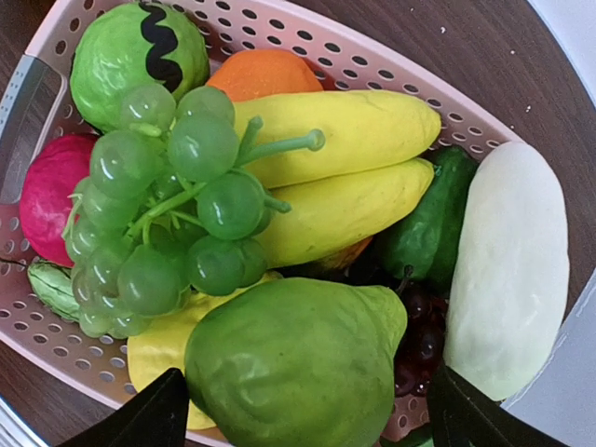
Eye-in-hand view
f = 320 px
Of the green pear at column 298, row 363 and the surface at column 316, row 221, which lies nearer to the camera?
the green pear at column 298, row 363
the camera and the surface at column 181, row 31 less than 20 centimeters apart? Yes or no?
yes
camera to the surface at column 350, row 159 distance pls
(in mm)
113 millimeters
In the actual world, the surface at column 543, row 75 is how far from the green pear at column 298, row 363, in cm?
35.7 centimeters
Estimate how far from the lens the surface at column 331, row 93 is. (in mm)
110 millimeters
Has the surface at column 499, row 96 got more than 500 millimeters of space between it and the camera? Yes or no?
no
